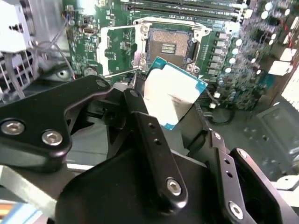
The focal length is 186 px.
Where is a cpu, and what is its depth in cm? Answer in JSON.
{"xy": [172, 93], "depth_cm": 14.6}
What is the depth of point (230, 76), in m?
0.28
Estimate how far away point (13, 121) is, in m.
0.06
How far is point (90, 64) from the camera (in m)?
0.28
